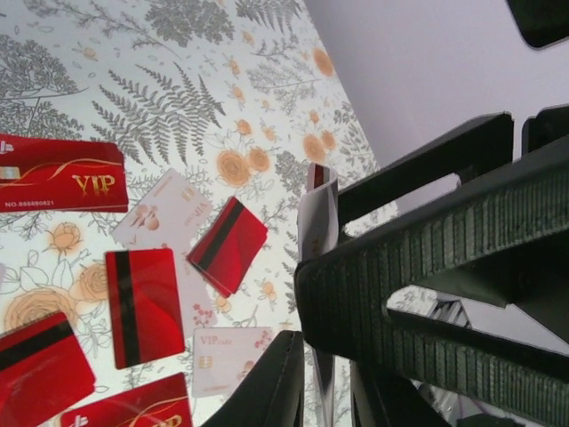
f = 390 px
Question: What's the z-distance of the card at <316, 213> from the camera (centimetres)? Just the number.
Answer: 7.8

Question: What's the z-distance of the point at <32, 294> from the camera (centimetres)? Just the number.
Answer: 26.4

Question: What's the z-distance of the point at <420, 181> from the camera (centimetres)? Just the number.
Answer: 12.1

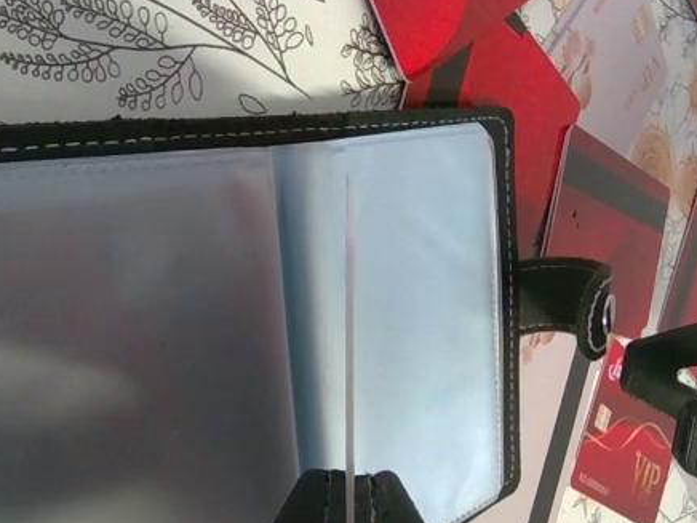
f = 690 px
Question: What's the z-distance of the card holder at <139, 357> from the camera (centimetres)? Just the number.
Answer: 10.5

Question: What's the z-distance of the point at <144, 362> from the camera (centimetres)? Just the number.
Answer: 10.6

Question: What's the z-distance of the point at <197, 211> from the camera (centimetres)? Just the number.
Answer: 10.9

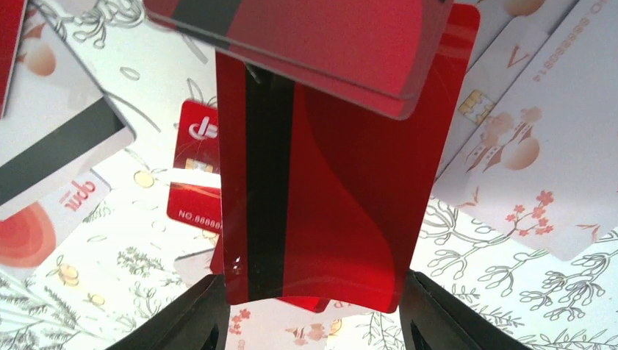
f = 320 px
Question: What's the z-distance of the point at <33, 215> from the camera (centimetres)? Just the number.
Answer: 14.1

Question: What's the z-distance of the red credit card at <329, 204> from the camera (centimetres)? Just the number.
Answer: 8.0

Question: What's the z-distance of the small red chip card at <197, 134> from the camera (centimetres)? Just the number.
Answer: 11.9

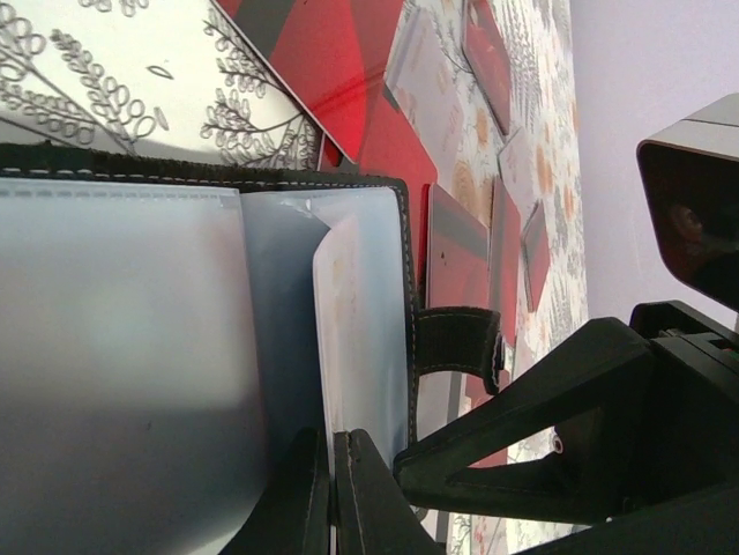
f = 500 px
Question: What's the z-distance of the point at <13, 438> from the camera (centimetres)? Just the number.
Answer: 5.8

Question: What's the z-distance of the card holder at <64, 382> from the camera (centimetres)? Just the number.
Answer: 6.4

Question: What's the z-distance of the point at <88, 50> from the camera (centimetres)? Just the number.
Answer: 7.0

